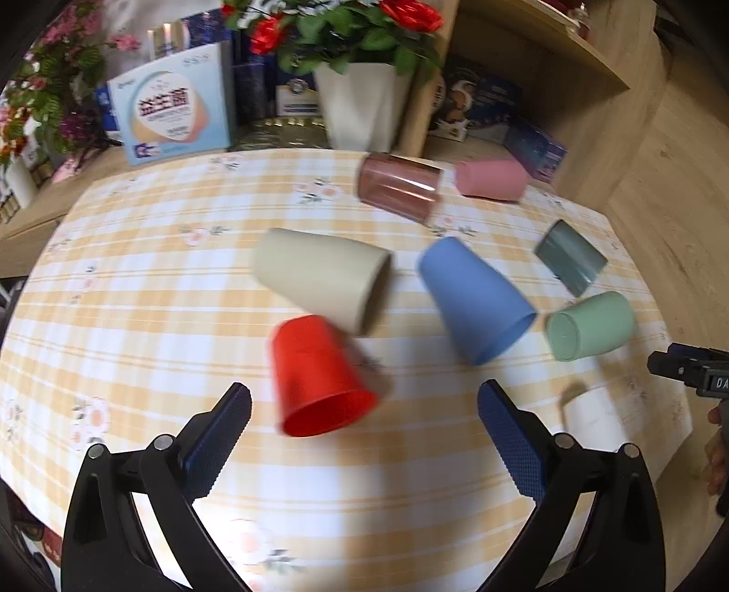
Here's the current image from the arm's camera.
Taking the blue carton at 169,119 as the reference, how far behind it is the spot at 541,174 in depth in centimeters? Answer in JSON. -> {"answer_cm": 17.7}
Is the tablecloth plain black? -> No, the tablecloth is a yellow-and-white plaid with flowers on it.
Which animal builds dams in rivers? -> Beavers build dams using branches and mud.
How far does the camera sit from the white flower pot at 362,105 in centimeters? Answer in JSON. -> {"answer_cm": 36.9}
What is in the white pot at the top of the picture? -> It holds a plant with red flowers and green leaves.
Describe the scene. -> Several cups in different colours lie on their sides on a table with a checked floral cloth. Behind them are flowers in pots, some boxes and a wooden shelf. Black gripper fingers reach in from the bottom of the view.
